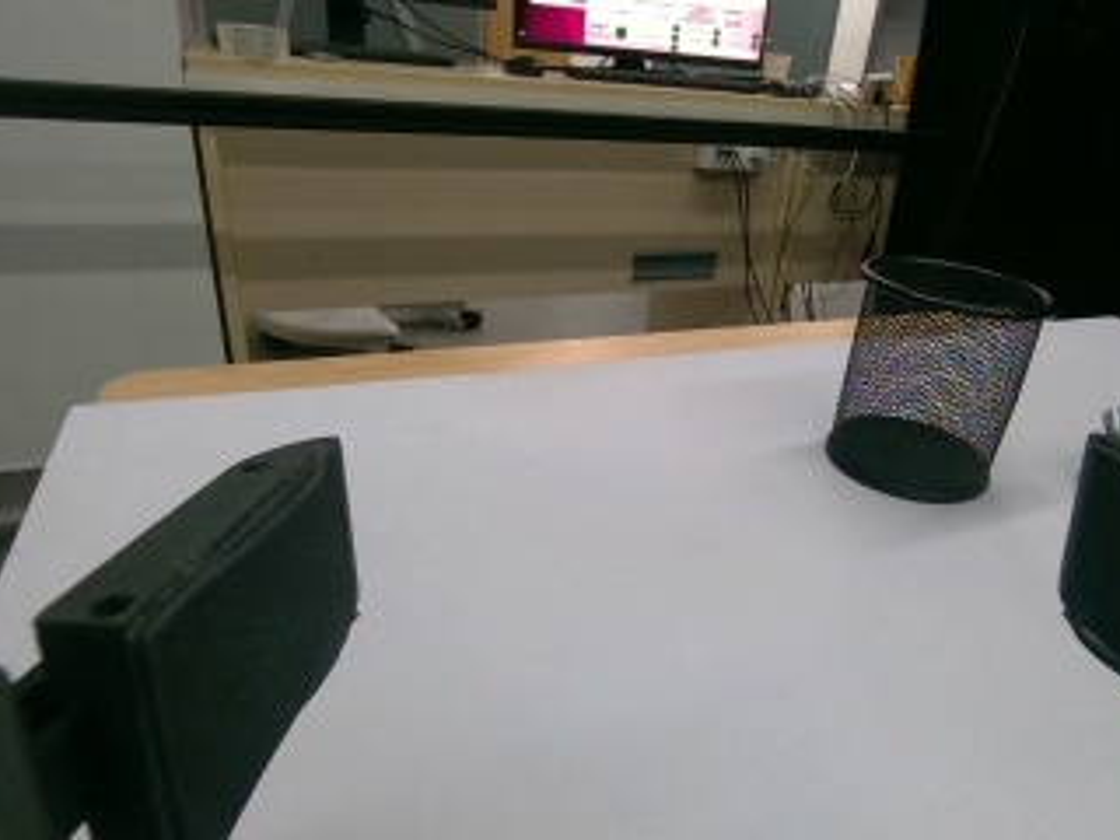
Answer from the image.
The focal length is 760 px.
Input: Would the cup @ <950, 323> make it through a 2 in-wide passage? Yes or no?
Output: no
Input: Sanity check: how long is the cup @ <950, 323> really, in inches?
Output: 5.0 in
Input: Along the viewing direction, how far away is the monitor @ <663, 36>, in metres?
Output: 1.780 m
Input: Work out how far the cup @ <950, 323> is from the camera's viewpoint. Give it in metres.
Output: 0.327 m
